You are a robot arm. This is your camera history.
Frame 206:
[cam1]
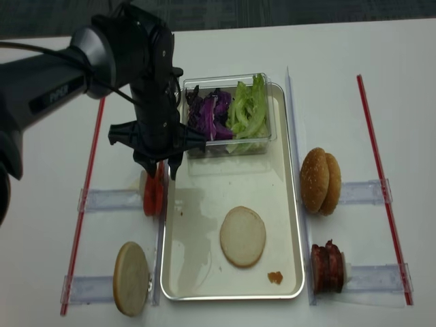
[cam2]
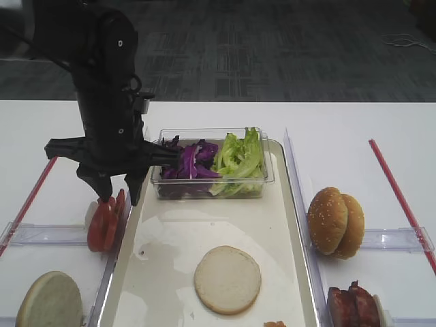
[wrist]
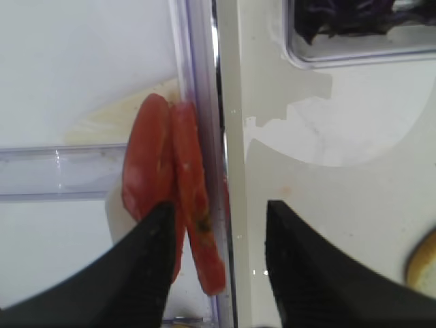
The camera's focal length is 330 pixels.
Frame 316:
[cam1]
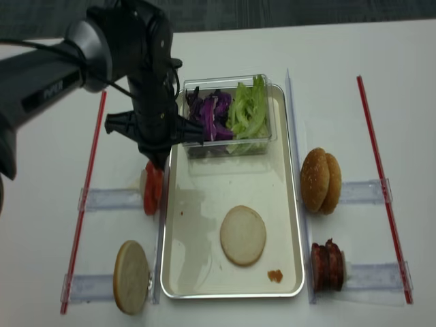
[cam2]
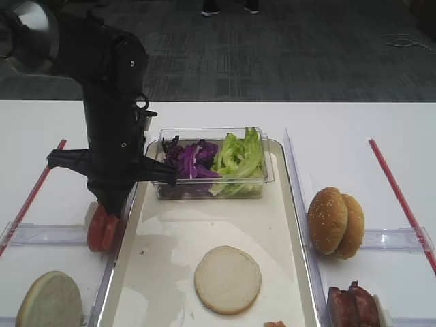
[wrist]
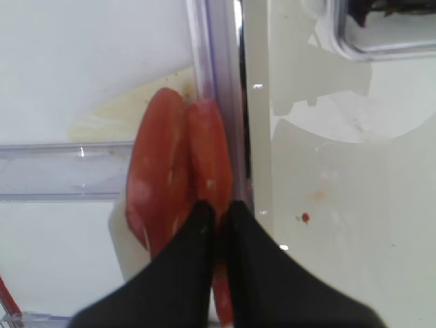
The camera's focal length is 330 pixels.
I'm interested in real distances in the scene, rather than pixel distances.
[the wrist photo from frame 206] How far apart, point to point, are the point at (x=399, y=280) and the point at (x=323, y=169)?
~9.4 cm
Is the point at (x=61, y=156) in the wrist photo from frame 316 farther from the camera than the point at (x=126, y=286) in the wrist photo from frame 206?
yes
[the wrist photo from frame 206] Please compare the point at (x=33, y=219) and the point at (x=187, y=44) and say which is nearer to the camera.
the point at (x=187, y=44)
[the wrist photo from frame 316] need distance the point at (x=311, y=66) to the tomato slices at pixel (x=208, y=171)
~6.5 cm
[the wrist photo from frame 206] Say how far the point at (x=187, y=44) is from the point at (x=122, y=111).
~5.2 cm
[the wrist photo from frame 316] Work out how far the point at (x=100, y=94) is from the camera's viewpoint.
~16.0 cm
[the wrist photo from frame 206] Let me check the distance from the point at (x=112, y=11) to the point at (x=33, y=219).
~14.1 cm
